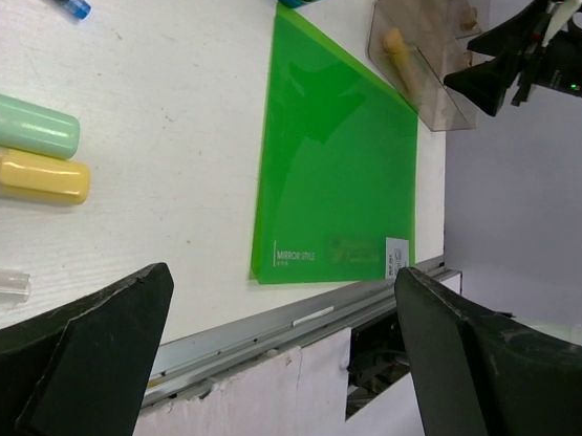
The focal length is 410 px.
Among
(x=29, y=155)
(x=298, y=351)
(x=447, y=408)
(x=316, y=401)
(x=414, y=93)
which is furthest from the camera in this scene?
(x=414, y=93)

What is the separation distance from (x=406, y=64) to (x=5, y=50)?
407 millimetres

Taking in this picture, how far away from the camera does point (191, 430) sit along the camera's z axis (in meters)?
0.30

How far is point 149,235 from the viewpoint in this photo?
274mm

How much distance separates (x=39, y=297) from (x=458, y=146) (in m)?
0.72

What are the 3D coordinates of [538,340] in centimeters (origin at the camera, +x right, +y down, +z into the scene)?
(4.9, 2.4, 7.9)

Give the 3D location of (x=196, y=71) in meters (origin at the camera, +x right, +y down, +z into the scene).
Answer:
(-0.068, -0.105, 0.299)

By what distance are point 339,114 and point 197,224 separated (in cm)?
21.5

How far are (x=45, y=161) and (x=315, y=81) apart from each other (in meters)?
0.27

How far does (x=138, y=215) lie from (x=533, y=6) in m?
0.43

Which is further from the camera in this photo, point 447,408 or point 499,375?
point 447,408

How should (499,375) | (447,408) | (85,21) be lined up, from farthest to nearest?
(85,21)
(447,408)
(499,375)

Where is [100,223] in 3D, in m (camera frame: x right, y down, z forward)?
(-0.115, 0.004, 0.248)

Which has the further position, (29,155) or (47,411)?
(29,155)

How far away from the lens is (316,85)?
40.8 cm

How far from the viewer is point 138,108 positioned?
26.5cm

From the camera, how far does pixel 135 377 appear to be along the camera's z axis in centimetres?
11.9

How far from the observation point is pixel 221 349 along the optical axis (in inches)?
13.26

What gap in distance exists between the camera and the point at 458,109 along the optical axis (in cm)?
55.8

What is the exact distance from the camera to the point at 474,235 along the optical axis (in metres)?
0.75

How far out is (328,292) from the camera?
0.44 metres

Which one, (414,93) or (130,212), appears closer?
(130,212)

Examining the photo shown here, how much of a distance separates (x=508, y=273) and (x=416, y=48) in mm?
464
